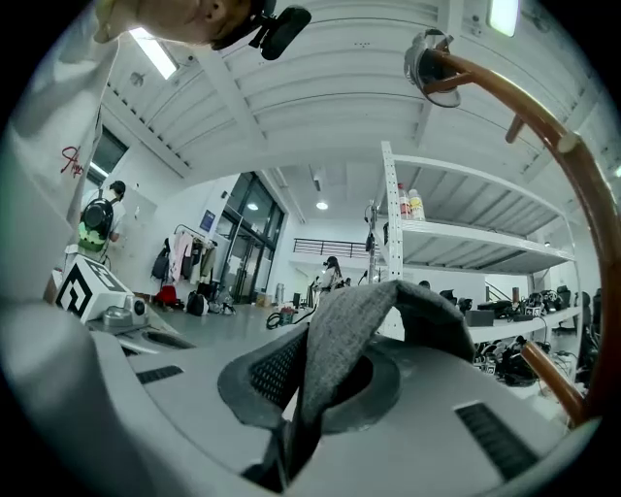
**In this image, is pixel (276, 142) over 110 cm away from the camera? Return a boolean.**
true

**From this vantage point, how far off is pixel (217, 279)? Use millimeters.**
3481 mm

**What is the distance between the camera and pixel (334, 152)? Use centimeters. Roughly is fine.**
150 cm

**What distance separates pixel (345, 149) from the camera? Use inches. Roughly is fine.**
57 in

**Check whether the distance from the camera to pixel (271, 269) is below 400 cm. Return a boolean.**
false

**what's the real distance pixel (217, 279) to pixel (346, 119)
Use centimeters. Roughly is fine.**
429 cm

